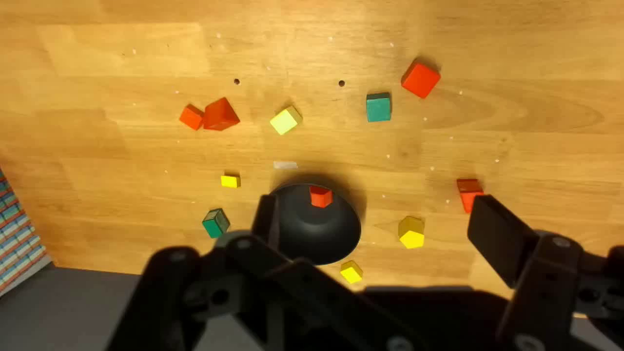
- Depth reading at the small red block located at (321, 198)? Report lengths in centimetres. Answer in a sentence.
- Its depth is about 57.8 centimetres.
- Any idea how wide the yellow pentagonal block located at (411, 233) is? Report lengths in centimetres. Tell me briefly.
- About 4.3 centimetres, judging by the image.
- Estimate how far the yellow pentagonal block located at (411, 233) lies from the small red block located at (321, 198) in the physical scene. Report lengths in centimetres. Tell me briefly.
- 16.2 centimetres
